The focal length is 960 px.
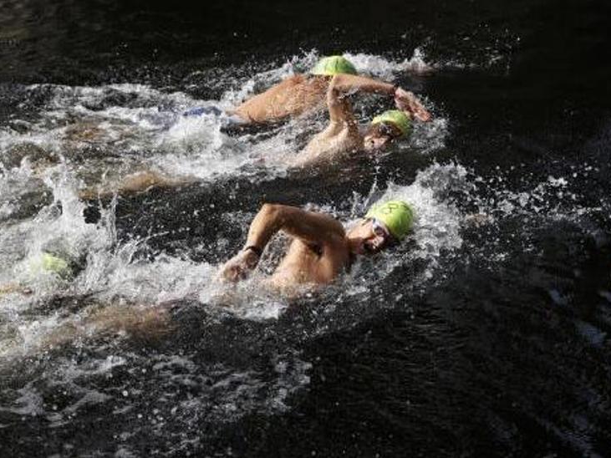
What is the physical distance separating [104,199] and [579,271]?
13.4 feet

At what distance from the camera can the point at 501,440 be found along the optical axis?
5.45 m

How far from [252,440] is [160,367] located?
3.11 feet

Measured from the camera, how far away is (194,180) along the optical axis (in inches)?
352

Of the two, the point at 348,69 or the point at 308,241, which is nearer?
the point at 308,241

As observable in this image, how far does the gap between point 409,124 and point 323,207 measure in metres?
1.96

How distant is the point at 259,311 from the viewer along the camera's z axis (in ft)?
21.9

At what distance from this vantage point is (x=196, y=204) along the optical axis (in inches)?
332

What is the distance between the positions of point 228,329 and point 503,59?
730 cm

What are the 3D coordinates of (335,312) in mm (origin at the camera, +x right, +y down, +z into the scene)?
(206, 580, 6696)

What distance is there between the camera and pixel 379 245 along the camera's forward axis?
23.7ft

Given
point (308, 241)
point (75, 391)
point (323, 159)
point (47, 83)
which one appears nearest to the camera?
point (75, 391)

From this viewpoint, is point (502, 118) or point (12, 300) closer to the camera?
point (12, 300)

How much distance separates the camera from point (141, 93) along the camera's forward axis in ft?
36.8

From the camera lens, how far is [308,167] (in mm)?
9362

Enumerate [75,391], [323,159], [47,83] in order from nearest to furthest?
1. [75,391]
2. [323,159]
3. [47,83]

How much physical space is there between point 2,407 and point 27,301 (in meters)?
1.13

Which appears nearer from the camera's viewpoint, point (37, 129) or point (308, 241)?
point (308, 241)

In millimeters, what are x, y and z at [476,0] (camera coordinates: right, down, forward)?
(2639, -3537, 15184)

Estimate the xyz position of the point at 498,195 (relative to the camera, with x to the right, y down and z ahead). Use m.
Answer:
(1.70, -0.30, 8.70)

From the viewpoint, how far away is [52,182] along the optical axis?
865cm

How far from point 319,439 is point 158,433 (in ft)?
2.97

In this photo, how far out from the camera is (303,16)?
1462 cm
